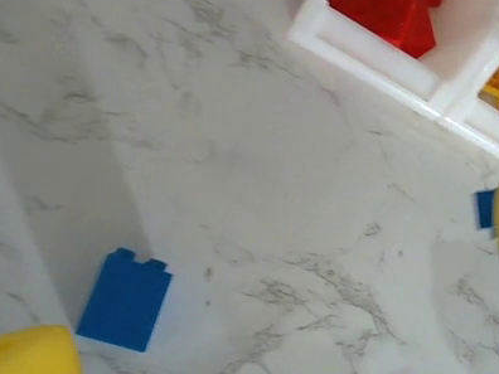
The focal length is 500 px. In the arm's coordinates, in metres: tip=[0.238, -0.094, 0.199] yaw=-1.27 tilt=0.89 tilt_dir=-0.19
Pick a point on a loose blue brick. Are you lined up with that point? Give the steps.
Loose blue brick: at (124, 299)
Going straight down, the gripper lands at: (157, 331)
Offset right in the image ≈ -0.015 m
Offset up in the image ≈ 0.014 m
Image right, in the arm's axes = (cos(yaw), sin(yaw)) = (cos(-1.27), sin(-1.27)) = (0.296, -0.955)
Image up, in the arm's axes = (-sin(yaw), cos(yaw)) = (0.955, 0.296)
Move = offset right * image right + offset up * image up = -0.015 * (0.296, -0.955) + 0.014 * (0.955, 0.296) = (0.009, 0.018) m
New position = tip + move = (0.238, -0.094) + (0.009, 0.018) = (0.247, -0.076) m
Length of the move = sqrt(0.009^2 + 0.018^2) = 0.02012 m
Lined up (within 0.02 m)? 0.02012 >= 0.02, so no
